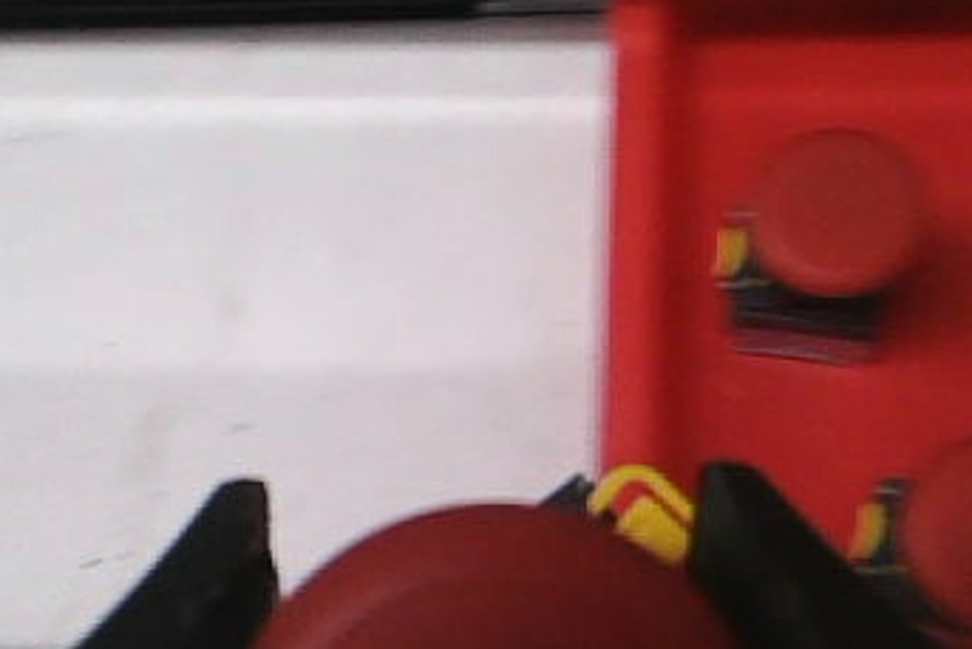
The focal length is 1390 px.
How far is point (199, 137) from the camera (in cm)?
40.8
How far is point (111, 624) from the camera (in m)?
0.089
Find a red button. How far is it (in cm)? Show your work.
Pixel: (837, 230)
Endpoints: (837, 131), (837, 296)
Apparent size = 296 - 131 = 165 px
Actual size ~ 3.6 cm
Distance from the camera = focal length * actual size / apparent size = 1390 * 3.6 / 165 = 30.3 cm
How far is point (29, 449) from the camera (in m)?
0.376
